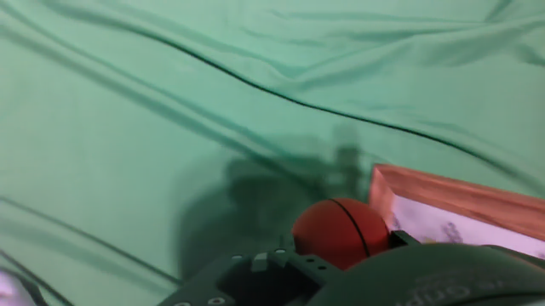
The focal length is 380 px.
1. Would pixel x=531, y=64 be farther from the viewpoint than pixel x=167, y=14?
Yes.
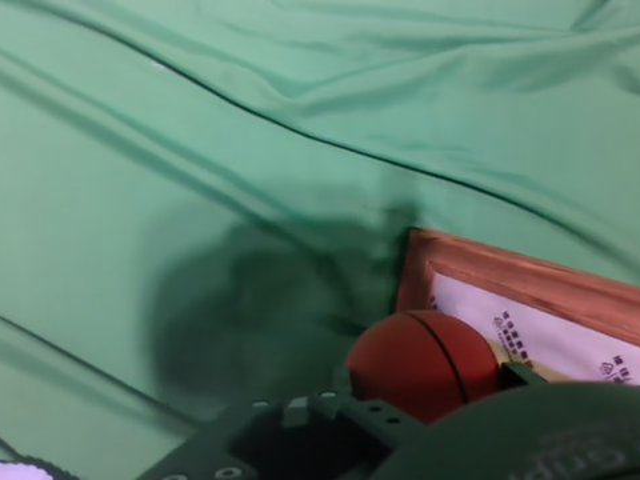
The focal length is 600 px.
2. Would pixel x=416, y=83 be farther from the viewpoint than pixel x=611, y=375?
Yes.
